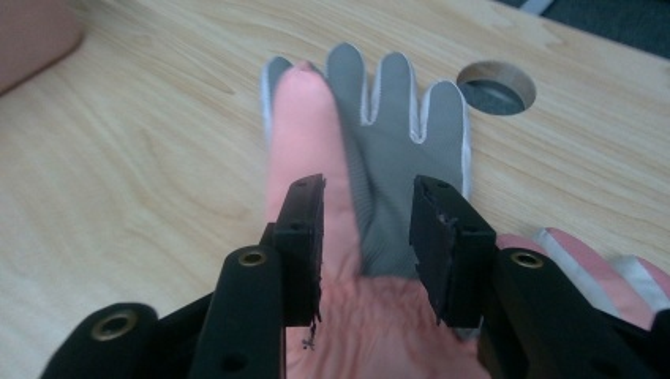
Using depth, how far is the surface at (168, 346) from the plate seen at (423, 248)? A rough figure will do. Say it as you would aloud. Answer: not in frame
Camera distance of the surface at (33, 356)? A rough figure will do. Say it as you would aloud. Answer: sixteen centimetres
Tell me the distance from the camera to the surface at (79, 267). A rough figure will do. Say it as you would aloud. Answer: eighteen centimetres
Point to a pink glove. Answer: (308, 141)
